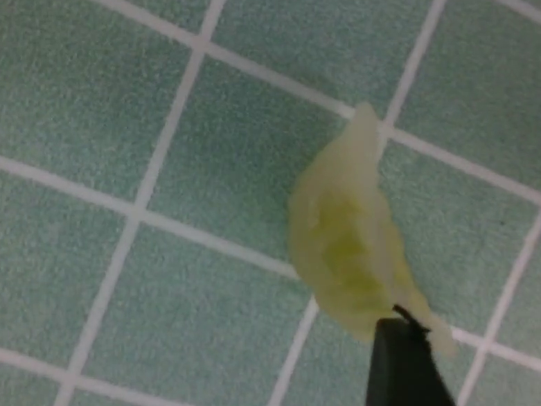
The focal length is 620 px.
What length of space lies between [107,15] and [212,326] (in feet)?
0.253

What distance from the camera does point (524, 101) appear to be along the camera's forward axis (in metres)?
0.169

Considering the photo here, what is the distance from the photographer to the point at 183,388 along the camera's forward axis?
0.505 ft

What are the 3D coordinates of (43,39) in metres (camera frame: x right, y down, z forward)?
(-0.050, -0.036, 0.137)

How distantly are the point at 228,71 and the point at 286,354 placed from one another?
0.072m

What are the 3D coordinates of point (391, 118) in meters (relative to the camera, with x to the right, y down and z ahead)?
(0.030, -0.021, 0.160)

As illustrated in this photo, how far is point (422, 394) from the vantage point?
91 mm

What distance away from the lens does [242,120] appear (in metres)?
0.150

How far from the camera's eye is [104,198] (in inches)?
5.65

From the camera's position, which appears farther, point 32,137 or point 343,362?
point 343,362

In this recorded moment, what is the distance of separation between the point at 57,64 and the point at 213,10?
38 mm

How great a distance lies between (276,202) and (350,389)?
2.14 inches

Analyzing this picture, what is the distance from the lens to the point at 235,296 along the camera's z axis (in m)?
0.155

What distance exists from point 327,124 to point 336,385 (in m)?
0.068

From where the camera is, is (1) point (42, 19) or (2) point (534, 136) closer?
(1) point (42, 19)

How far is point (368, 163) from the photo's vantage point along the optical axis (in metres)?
0.158

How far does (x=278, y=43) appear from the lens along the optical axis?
0.493ft

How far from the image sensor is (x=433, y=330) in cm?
17.1

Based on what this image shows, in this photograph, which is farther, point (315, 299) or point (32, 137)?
point (315, 299)

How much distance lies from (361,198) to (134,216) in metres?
0.055

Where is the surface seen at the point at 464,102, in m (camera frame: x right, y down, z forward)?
(0.050, -0.026, 0.165)
